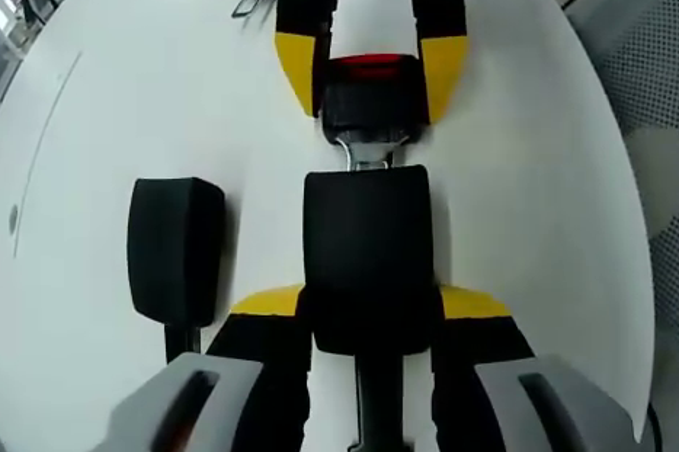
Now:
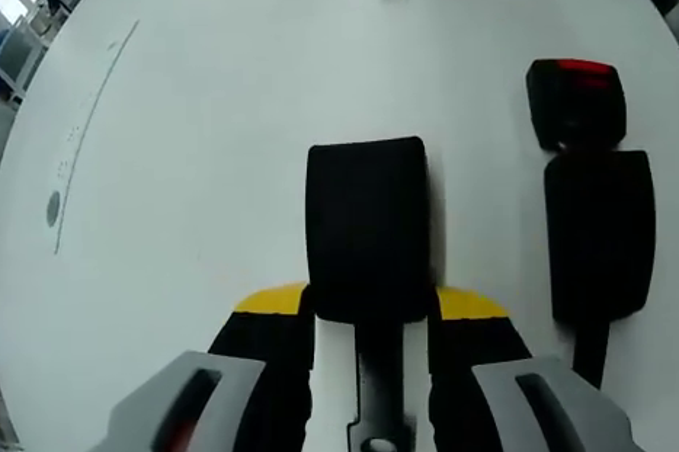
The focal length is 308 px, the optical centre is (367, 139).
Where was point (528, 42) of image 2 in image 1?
hidden
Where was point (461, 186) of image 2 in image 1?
[255, 203]
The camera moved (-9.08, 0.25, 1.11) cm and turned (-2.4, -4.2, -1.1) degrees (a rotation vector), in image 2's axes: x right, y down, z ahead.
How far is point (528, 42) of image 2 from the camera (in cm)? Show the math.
Match in image 1: hidden, so can't triangulate
Estimated depth ≈ 16.9 cm
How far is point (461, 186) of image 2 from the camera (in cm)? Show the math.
Match in image 1: (255, 203)
Lens distortion: too large to triangulate
Estimated depth ≈ 14.0 cm
